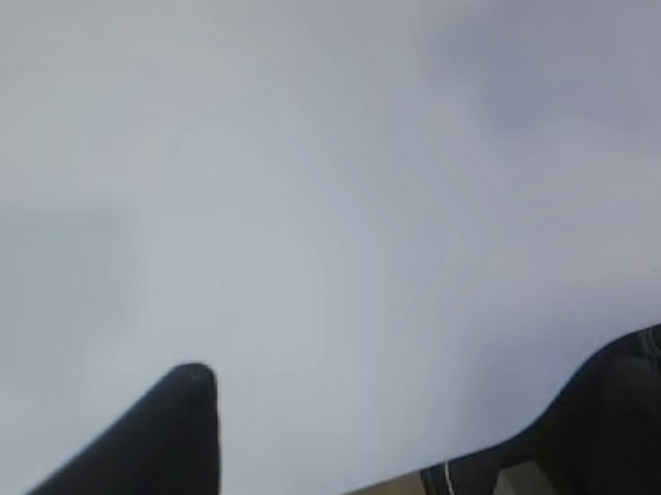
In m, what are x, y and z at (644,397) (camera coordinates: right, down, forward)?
(0.037, 0.018, 0.103)

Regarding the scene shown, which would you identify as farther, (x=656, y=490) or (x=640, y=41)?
(x=640, y=41)

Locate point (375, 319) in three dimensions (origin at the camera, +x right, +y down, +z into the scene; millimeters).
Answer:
(17, 28, 342)

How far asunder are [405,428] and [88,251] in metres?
0.140

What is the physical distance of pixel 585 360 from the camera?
1.110 ft

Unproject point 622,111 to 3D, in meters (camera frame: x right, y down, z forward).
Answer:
(0.115, -0.054, 0.337)

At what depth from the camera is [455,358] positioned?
1.118ft

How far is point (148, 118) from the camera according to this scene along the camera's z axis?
0.347m

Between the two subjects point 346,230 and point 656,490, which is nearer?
point 656,490

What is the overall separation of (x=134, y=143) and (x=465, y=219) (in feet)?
0.436

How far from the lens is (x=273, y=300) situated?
0.345 metres

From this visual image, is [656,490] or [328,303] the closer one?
[656,490]

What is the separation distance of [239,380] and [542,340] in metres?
0.118

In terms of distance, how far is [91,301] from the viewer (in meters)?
0.349

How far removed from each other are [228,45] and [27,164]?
9.0 cm

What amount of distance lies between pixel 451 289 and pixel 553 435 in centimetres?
6.8

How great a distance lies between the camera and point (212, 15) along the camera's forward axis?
345mm

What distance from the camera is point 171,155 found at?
0.347 meters

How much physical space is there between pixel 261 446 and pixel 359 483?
0.040 m

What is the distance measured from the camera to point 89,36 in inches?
13.69

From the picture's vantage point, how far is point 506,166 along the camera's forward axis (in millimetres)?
340
